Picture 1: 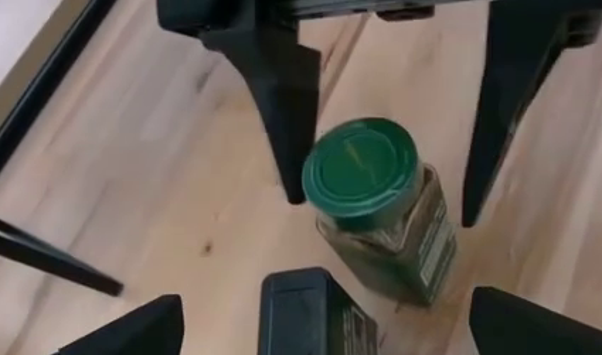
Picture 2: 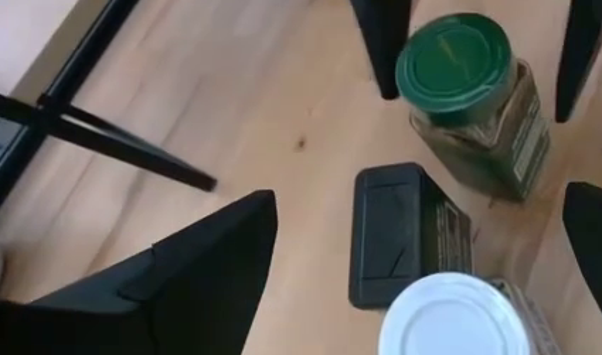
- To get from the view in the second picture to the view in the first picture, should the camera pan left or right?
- Right.
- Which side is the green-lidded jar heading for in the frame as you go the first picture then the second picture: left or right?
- Right.
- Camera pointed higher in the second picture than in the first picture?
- No.
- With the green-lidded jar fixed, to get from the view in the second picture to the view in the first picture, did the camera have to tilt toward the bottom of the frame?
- No.
